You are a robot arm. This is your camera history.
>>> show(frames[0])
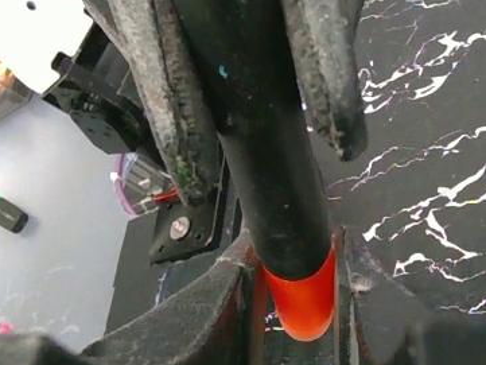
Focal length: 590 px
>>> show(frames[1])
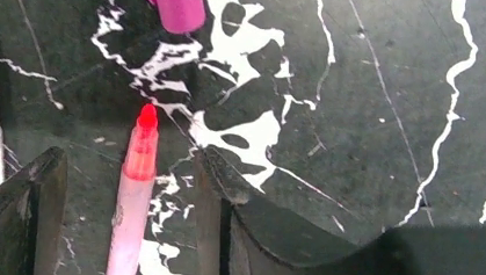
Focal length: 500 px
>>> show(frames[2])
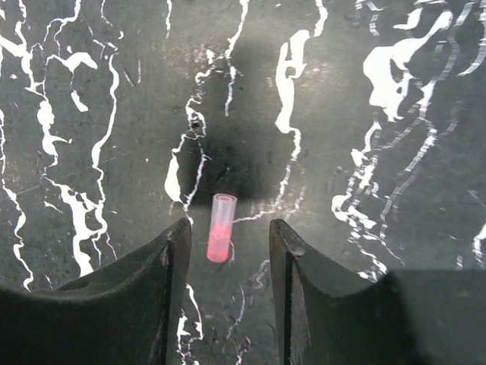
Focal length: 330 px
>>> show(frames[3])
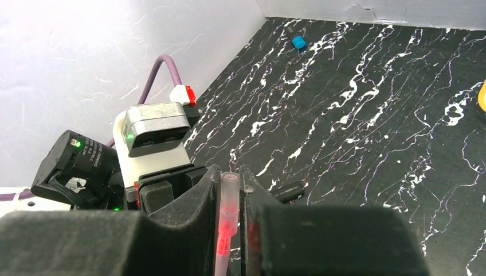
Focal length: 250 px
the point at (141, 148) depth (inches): 7.5
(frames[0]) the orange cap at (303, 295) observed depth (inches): 4.7
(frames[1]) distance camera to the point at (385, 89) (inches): 6.1
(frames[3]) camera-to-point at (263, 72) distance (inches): 25.8
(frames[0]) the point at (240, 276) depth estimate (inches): 4.4
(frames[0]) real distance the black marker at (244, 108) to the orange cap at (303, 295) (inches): 2.1
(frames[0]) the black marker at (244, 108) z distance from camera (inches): 3.1
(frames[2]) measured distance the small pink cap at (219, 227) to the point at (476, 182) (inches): 6.1
